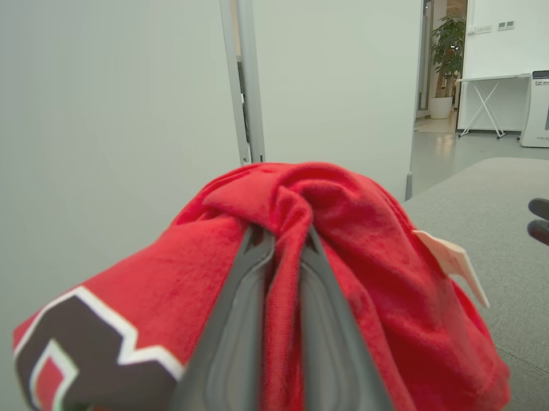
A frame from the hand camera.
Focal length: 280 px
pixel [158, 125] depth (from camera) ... 56 centimeters
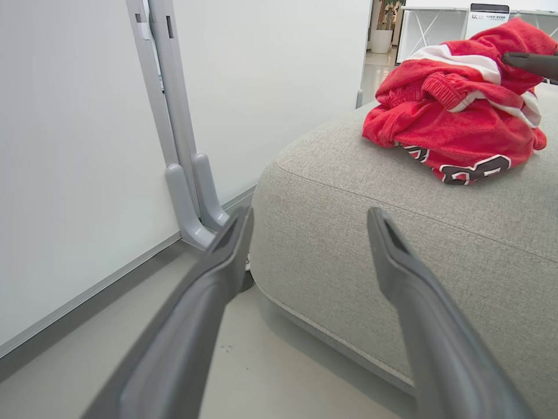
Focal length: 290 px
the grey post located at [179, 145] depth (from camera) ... 60 centimeters
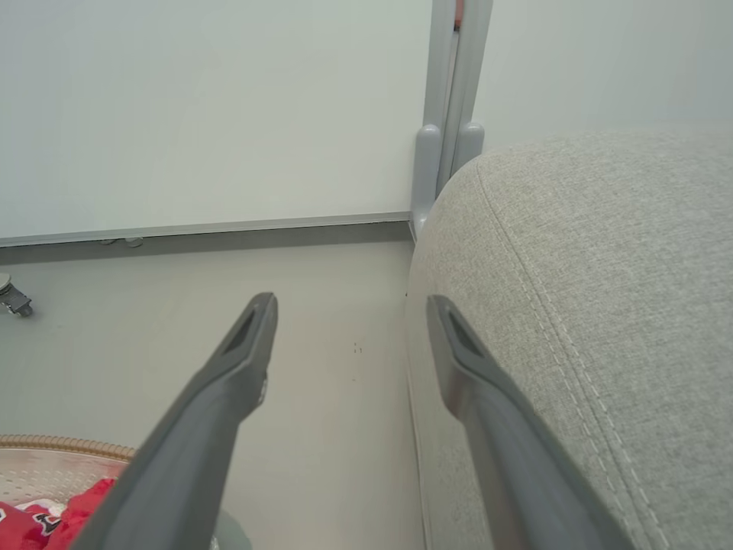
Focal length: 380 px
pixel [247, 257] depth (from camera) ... 71 centimeters
